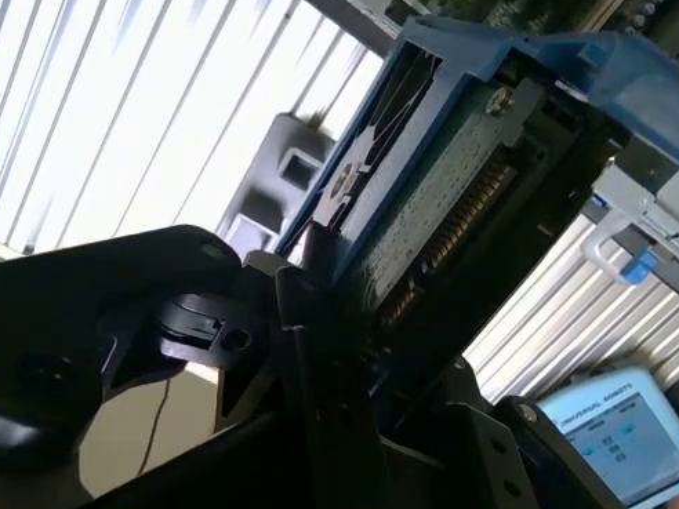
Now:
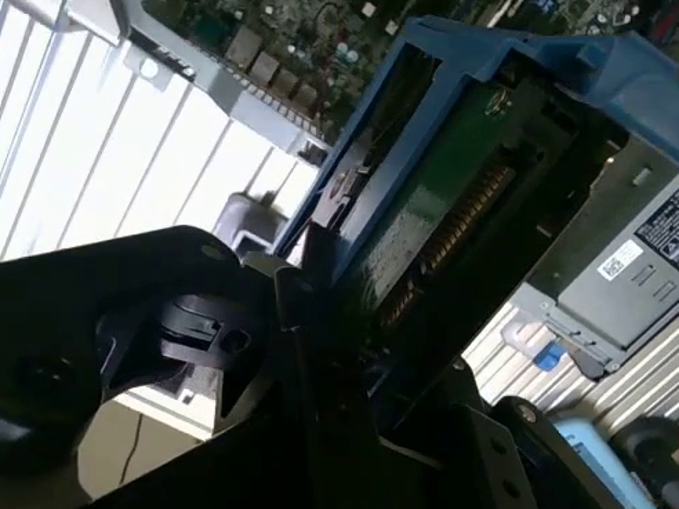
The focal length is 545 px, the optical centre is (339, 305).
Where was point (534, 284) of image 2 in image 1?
[632, 177]
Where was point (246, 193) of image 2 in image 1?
[293, 114]
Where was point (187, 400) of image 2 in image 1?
hidden
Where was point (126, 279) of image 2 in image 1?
on the gripper
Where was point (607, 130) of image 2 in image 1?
on the gripper
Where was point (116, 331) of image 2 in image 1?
on the gripper
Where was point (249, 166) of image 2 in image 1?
[297, 82]
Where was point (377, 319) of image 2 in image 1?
on the gripper
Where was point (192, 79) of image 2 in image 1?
out of view
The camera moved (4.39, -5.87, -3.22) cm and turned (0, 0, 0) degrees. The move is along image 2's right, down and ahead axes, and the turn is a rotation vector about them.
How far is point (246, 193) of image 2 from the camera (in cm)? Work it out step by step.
Match in image 1: (293, 114)
Lens distortion: small
With the camera's turn undone = (293, 114) rotated by (0, 0, 0) degrees = (293, 114)
Shift in y = 114 - 193 = -79 px
Pixels from centre = 114 - 305 = -191 px
Depth = (focal length * move down - pixels from centre * move ahead) / shift = (545 * (-5.87) - (-191) * (-3.22)) / (-79) = (-3199.15 - 615.02) / (-79) = -3814.17 / (-79) = 48.3 cm
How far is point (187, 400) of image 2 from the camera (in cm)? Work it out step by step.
Match in image 1: hidden, so can't triangulate
Estimated depth ≈ 58.9 cm
